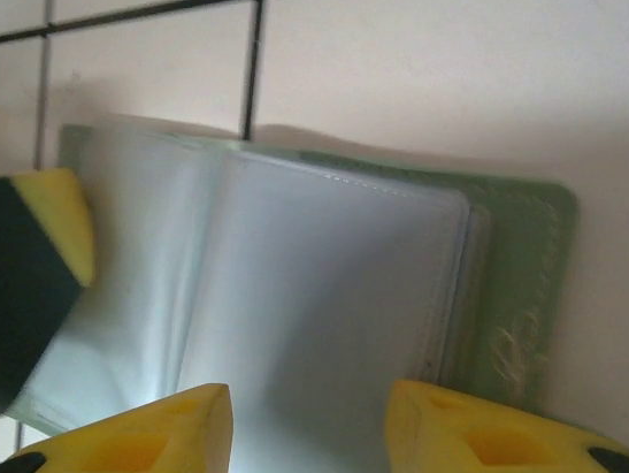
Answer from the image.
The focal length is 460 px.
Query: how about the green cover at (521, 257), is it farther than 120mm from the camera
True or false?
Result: false
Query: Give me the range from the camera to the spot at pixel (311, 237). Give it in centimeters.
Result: Its depth is about 10.5cm.
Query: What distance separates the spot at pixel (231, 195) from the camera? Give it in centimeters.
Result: Estimated at 11.6cm.
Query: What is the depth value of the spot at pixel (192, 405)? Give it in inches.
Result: The camera is 3.1in from the spot at pixel (192, 405).
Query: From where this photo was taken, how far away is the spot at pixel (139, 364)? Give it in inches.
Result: About 5.3in.
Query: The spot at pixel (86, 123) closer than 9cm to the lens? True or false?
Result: false
